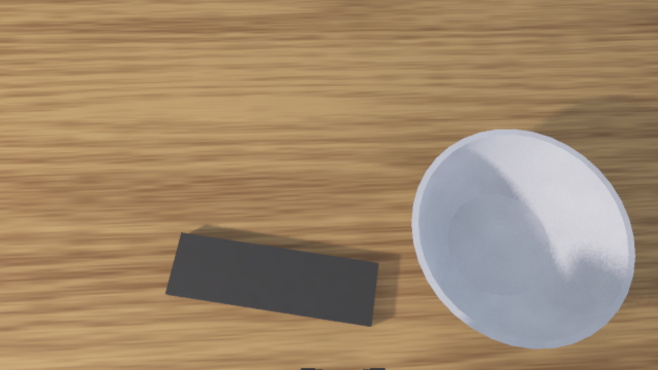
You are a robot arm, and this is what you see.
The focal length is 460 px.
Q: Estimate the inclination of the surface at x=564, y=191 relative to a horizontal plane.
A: 54°
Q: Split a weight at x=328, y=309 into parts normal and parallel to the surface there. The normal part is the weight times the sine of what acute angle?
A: 90°
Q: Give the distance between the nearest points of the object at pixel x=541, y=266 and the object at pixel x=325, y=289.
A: 2.2 centimetres
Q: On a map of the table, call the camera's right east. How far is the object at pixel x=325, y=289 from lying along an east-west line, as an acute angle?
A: 9°
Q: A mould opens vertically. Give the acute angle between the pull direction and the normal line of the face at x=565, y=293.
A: 47°
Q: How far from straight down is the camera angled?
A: 19°
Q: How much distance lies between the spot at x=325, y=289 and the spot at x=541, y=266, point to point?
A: 10.9 centimetres
